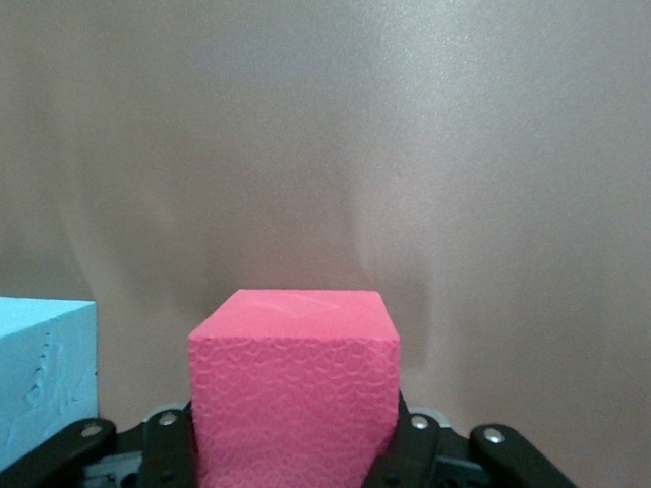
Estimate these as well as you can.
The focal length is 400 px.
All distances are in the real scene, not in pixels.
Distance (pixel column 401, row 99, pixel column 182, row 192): 9.7 centimetres
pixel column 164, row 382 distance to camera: 17.1 centimetres
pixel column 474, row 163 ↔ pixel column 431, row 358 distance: 8.2 centimetres
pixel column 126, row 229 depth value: 16.6 centimetres
